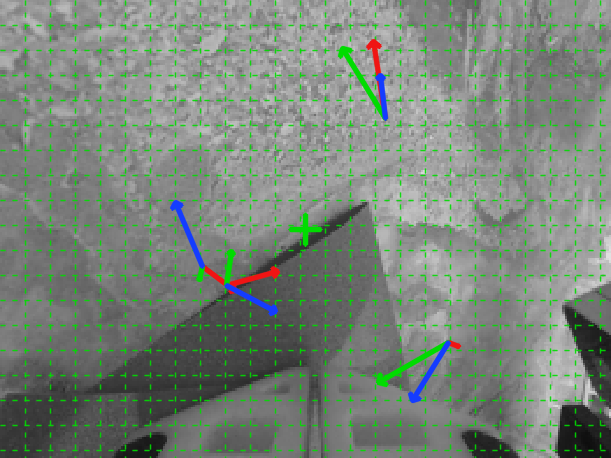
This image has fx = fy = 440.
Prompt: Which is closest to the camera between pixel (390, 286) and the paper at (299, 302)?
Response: paper at (299, 302)

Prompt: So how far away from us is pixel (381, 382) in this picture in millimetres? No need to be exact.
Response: 80

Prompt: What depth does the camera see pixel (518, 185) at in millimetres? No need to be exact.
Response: 159

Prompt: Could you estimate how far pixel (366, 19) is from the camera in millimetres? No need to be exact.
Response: 94

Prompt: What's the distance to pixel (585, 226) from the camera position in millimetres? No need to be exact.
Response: 223

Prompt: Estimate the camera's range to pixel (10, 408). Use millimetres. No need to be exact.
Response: 57

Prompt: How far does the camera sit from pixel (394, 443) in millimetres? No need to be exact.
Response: 72

